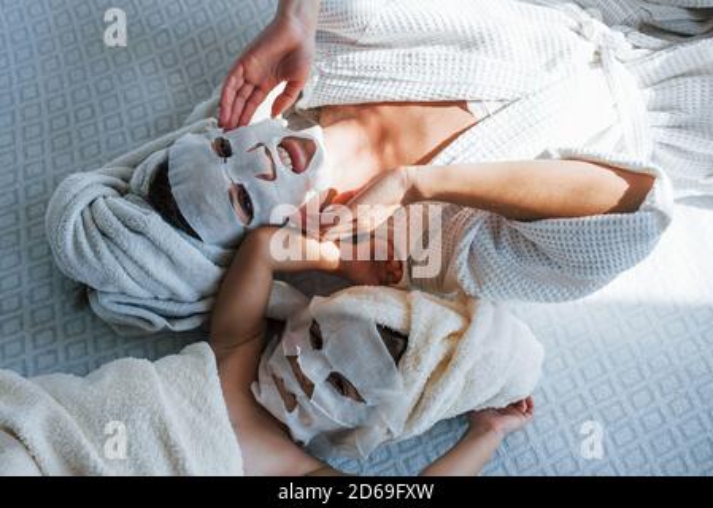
Q: camera to the face mask on woman's face @ (x=245, y=177) distance pls
Report lengths in metres. A rough figure will do.
A: I'd say 1.3m.
